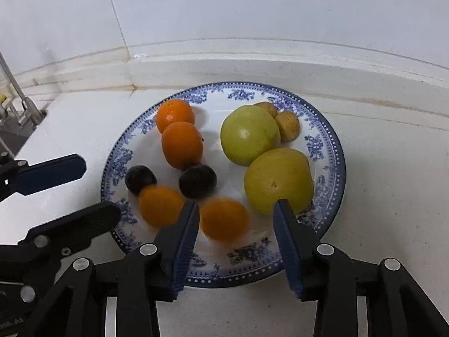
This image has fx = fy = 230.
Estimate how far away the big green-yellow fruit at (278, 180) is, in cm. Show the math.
Real size ≈ 4.5 cm
Opposite edges: (244, 182), (312, 180)
Size in pixels = √((312 − 244)² + (182 − 180)²) = 68 px
Depth = focal length × real size / size in pixels = 230 × 4.5 / 68 = 15.2 cm
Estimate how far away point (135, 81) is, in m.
0.310
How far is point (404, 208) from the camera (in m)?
0.155
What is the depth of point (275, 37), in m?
0.237
